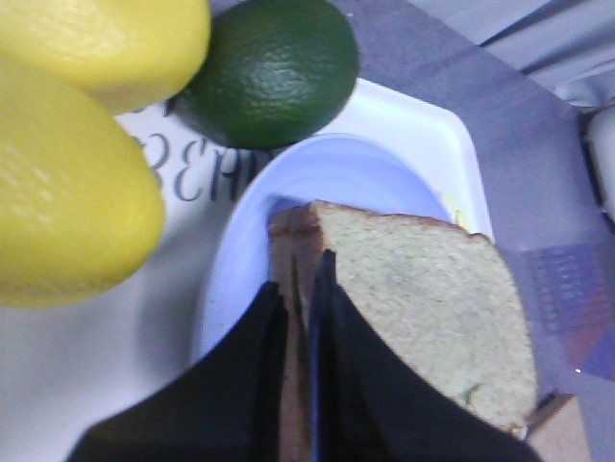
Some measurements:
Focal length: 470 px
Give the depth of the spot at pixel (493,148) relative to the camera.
498 millimeters
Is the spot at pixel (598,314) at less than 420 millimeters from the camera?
no
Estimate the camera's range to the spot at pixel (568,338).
516 millimeters
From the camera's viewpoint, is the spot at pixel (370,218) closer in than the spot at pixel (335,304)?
no
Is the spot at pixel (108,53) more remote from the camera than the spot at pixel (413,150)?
no
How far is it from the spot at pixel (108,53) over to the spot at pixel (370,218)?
122 millimeters
